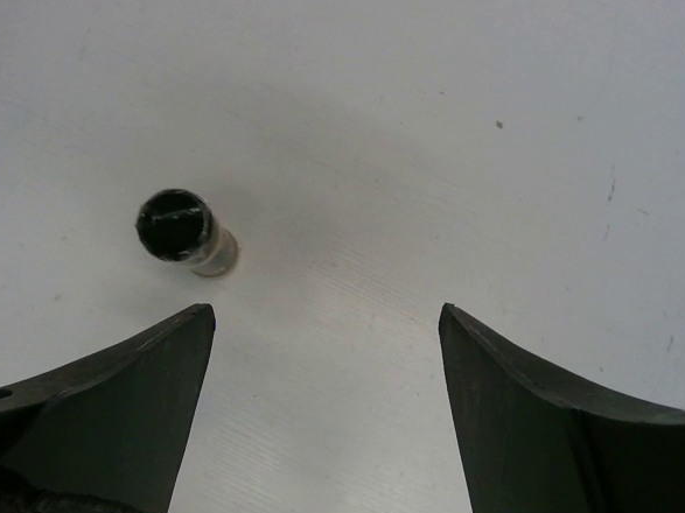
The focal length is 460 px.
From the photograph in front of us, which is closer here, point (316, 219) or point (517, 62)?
point (316, 219)

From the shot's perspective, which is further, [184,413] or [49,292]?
[49,292]

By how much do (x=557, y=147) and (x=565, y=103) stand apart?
4.2cm

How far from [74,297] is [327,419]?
20.9 cm

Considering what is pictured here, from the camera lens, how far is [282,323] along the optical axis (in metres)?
0.347

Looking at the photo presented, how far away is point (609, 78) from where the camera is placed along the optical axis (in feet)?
1.327

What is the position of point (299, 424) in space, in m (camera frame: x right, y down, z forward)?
(-0.032, 0.125, 0.336)

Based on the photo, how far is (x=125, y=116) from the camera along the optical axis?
36.4 centimetres

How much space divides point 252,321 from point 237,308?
15 mm

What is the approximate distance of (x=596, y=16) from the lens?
0.413m

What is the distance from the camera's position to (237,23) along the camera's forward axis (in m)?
0.384

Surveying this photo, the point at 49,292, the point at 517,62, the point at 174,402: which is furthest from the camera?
the point at 517,62

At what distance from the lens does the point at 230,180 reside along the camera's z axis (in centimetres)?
36.2

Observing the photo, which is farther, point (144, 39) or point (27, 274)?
point (144, 39)

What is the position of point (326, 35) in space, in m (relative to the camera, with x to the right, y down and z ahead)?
(-0.014, -0.187, 0.389)

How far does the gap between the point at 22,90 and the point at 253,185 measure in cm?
19.7

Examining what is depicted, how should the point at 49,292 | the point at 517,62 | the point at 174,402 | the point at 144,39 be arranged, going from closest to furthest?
the point at 174,402 → the point at 49,292 → the point at 144,39 → the point at 517,62

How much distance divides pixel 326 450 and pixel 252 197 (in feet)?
0.659

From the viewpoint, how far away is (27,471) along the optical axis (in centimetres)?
6.3

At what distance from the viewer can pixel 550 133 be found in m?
0.391

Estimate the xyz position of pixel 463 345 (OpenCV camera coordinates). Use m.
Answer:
(0.033, 0.024, 0.122)

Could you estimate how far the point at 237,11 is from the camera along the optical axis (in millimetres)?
386

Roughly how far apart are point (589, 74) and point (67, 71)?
0.441 metres
